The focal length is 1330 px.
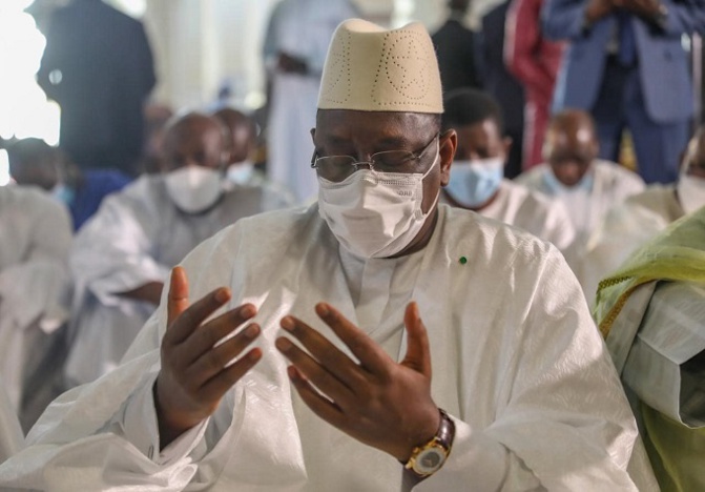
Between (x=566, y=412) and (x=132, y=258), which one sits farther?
(x=132, y=258)

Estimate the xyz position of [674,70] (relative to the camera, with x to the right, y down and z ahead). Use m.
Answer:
(1.72, -0.93, 7.09)

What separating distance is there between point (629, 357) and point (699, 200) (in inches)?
81.4

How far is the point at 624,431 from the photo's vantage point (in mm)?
2811

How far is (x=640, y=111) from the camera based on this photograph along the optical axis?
24.1 ft

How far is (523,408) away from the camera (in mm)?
2832

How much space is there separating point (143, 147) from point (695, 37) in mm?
4102

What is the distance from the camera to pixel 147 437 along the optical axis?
277cm

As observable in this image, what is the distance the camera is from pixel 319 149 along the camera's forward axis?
309 cm

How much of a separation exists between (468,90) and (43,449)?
141 inches

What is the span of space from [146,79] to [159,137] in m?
0.97

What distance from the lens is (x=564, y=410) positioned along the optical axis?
2.83 m

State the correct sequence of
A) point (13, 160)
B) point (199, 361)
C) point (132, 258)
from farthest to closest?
point (13, 160), point (132, 258), point (199, 361)

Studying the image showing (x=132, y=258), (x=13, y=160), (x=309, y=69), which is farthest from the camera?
(x=309, y=69)

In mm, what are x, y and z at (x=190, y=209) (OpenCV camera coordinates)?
(-768, -172, 6301)

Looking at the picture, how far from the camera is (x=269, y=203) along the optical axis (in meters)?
6.35

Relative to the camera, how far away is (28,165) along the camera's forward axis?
7.52 meters

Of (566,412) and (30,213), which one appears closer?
(566,412)

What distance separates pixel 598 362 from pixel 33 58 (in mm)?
7563

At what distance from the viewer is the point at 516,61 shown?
323 inches

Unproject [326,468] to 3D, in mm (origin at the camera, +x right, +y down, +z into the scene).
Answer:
(-59, 498, 2971)

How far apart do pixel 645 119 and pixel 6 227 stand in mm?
3466

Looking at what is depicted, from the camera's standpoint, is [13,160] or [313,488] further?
[13,160]
